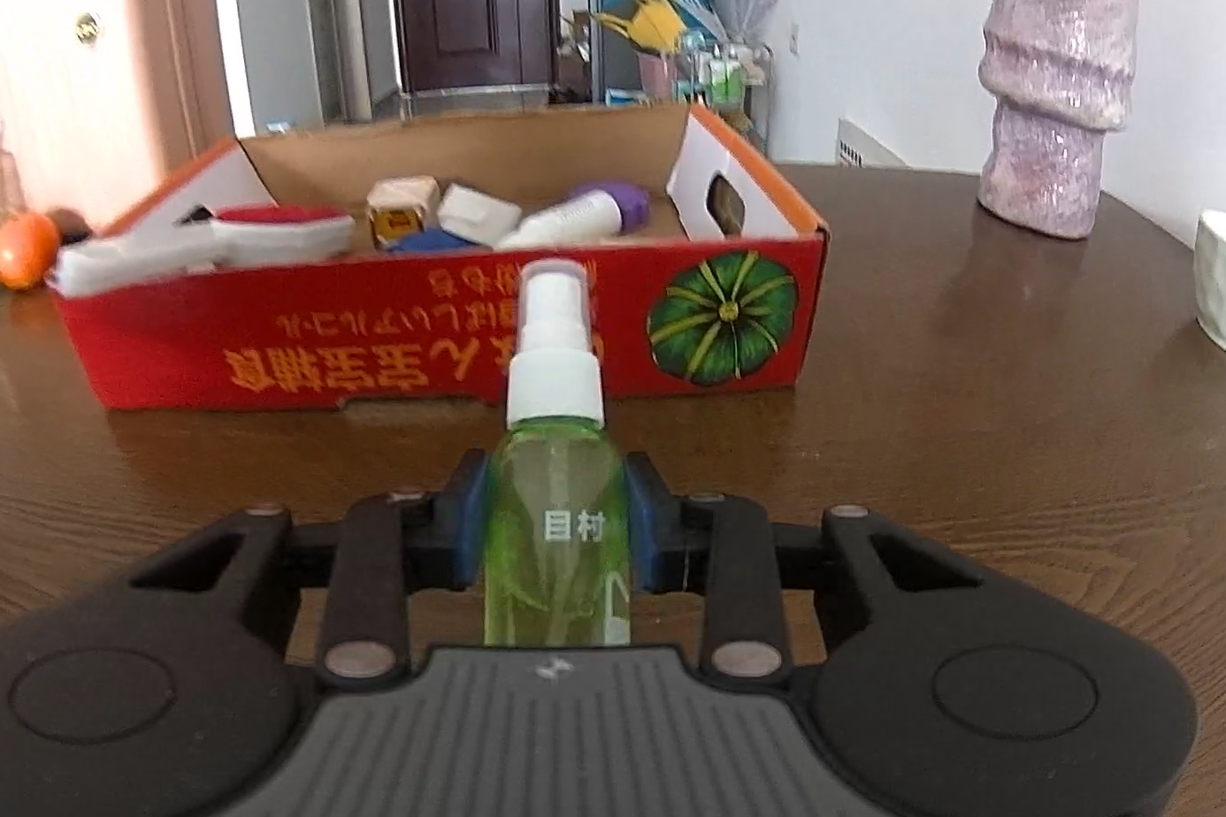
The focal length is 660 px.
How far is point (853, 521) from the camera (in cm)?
8.4
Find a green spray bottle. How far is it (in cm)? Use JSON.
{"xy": [556, 537], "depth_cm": 11.7}
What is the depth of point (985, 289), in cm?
33.6
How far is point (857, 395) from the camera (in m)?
0.26
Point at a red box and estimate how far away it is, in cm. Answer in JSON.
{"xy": [704, 301], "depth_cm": 23.9}
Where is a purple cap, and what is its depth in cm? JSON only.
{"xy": [631, 197], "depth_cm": 41.4}
